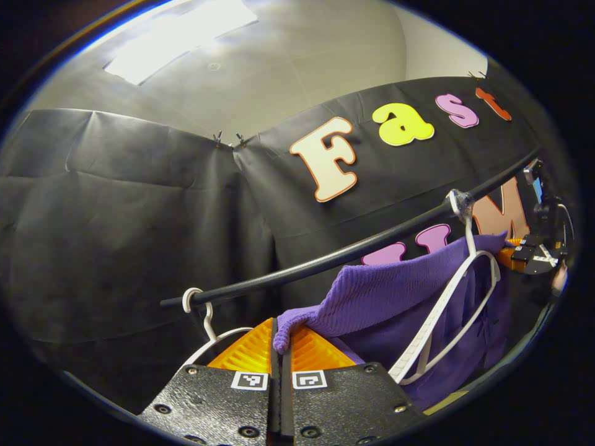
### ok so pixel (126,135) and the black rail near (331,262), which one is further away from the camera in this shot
Pixel (126,135)

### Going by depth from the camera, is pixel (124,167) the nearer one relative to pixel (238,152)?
Yes

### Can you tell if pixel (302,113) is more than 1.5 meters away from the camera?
No

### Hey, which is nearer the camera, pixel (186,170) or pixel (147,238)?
Pixel (147,238)

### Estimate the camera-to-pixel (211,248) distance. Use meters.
0.461 meters

